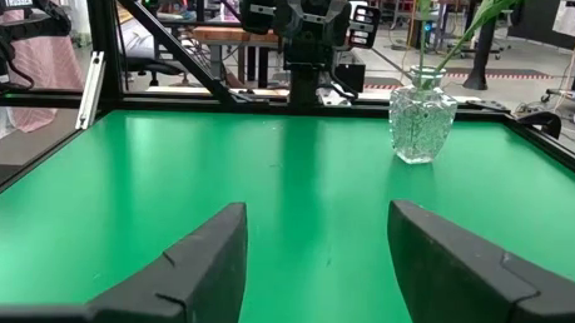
The camera's distance to the point at [196, 66] is greater than its distance to the point at [158, 222] by 30.7 cm.
Given the point at [411, 100] and the point at [203, 259], the farther one from the lens is the point at [411, 100].
The point at [459, 107] is at a depth of 81.1 cm.
Measured from the camera, the point at [308, 235] is 42.1 cm away.
From the viewpoint of this photo, the point at [490, 108] is 79.6 cm away.
The point at [411, 100] and the point at [459, 107] are 30.3 cm apart.
